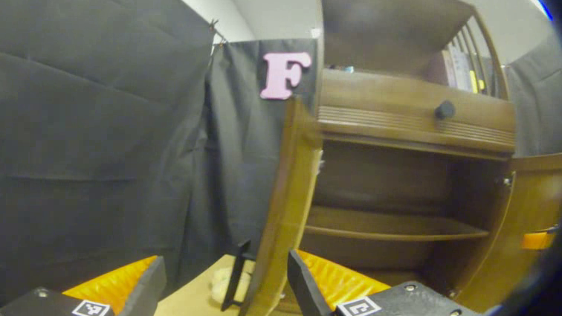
Question: Next: point (117,210) or point (232,50), which is closer to the camera? Answer in a sentence.
Answer: The nearer one is point (117,210).

Question: I'm checking: point (115,132) further than 570 mm from the camera? Reply YES or NO.
Answer: YES

Question: is point (126,140) further away than 1000 mm from cam
Reply YES or NO.
Answer: NO

Question: Of the two, point (74,49) and point (201,259), which is closest to the camera? Answer in a sentence.
Answer: It looks like point (74,49) is nearer.

